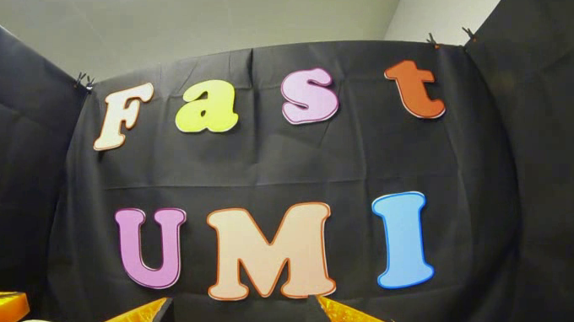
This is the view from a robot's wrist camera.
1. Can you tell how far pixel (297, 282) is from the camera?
Approximately 652 mm.
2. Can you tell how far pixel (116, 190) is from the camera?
Approximately 793 mm.
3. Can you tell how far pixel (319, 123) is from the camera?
Approximately 843 mm.
